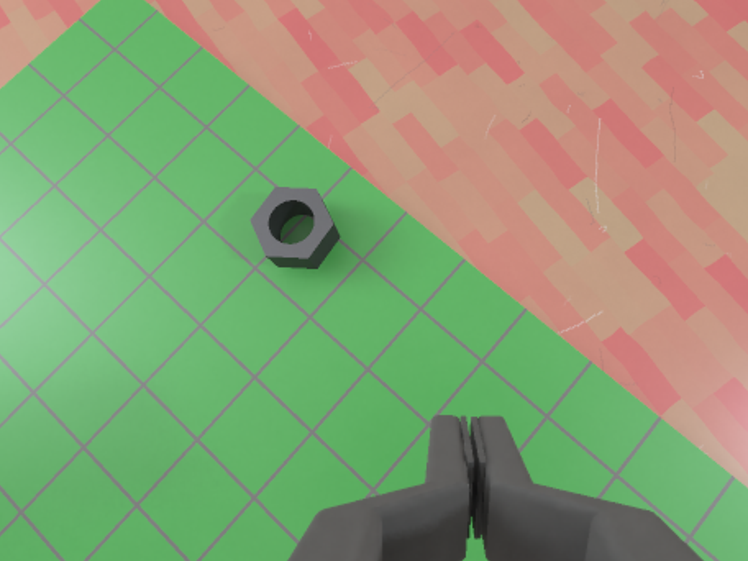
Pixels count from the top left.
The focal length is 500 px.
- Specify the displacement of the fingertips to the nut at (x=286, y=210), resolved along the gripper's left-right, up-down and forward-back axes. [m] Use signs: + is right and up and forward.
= [-0.070, +0.032, +0.130]
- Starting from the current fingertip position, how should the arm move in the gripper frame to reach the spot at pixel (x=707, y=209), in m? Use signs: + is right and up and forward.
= [+0.122, +0.033, +0.133]
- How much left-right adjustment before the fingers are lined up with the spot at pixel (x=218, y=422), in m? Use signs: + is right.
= -0.096
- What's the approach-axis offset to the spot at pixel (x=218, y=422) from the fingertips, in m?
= 0.088
